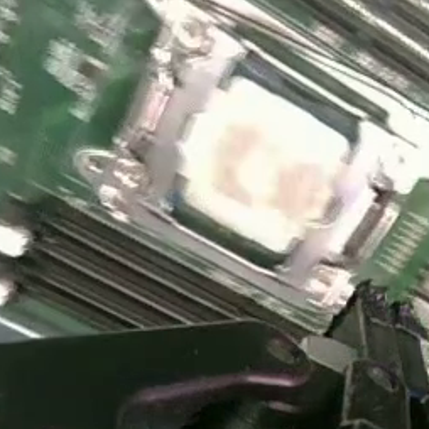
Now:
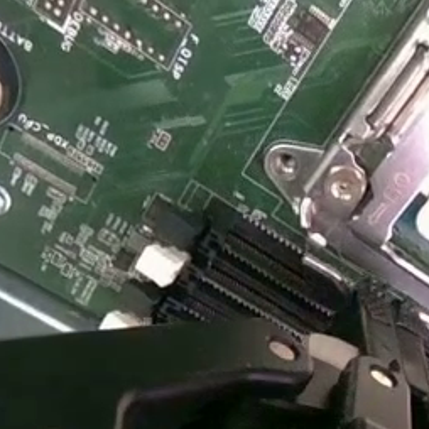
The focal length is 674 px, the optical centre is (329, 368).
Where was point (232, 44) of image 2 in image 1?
[40, 85]
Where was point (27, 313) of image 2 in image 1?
out of view
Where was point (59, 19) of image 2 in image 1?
out of view
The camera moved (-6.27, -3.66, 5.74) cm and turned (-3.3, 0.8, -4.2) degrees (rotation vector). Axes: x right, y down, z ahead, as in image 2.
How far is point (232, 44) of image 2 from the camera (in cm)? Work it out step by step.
Match in image 1: (40, 85)
Lens distortion: small
Without the rotation = (40, 85) rotated by (3.3, -0.8, 4.2) degrees = (44, 15)
Shift in x = 44 - 232 = -188 px
Pixels from centre = 44 - 329 = -285 px
Depth = (focal length * move right - pixels from centre * move ahead) / shift = (674 * (-6.27) - (-285) * 5.74) / (-188) = (-4225.98 - (-1635.9)) / (-188) = -2590.08 / (-188) = 13.8 cm
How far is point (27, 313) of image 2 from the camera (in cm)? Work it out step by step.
Match in image 1: out of view, so can't triangulate
Estimated depth ≈ 16.4 cm
